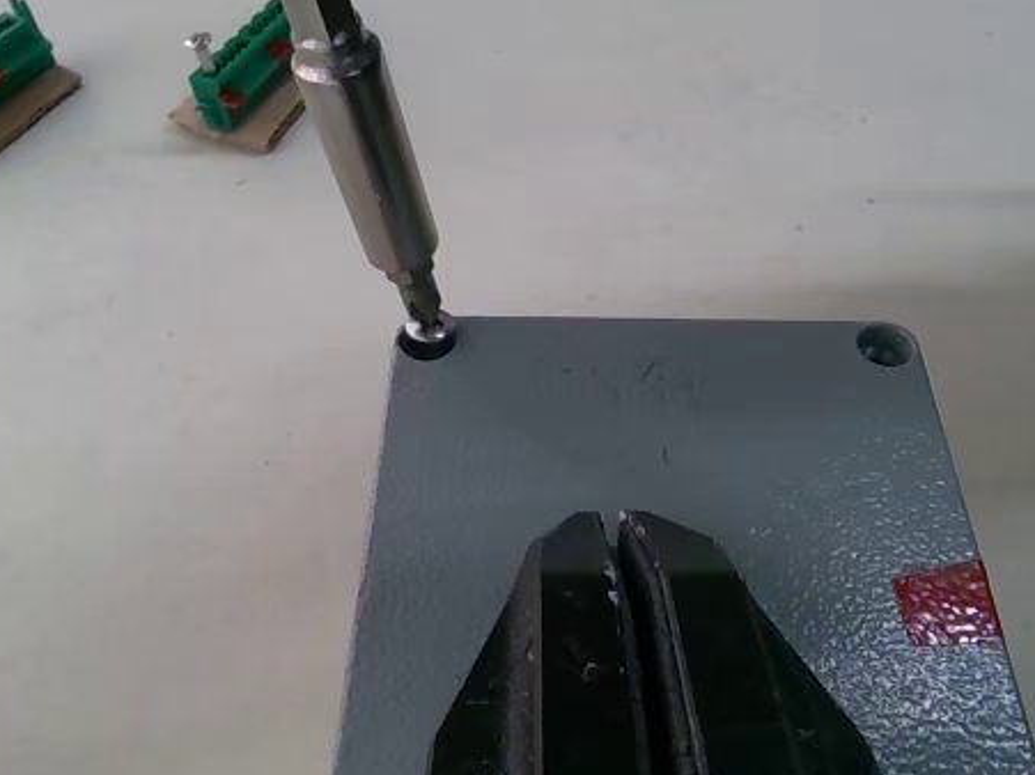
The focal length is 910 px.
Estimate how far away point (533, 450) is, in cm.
11.1
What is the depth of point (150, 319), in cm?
20.3
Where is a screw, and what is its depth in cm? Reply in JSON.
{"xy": [196, 42], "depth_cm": 21.7}
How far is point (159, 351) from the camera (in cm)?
19.8
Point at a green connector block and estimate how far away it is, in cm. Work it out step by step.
Location: (253, 60)
Edges: (226, 45), (270, 91)
Span in pixels = √((270 − 226)² + (91 − 45)²) = 64 px
Real span ≈ 1.6 cm
Distance = focal length × real span ÷ span in pixels = 910 × 1.6 ÷ 64 = 22.8 cm
